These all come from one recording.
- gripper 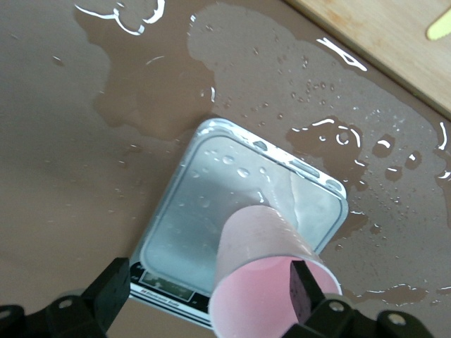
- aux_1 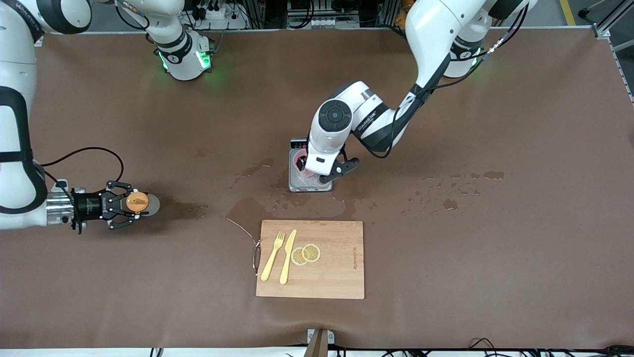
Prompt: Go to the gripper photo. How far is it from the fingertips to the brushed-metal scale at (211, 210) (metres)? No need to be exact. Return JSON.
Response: {"answer_m": 0.07}

